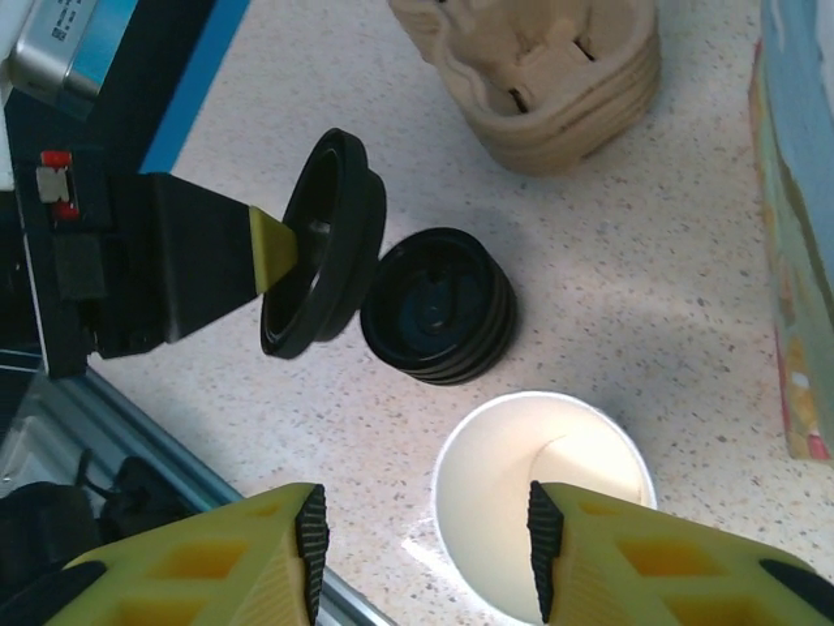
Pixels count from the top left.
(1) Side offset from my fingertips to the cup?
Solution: 23 mm right
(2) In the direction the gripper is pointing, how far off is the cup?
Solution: 111 mm
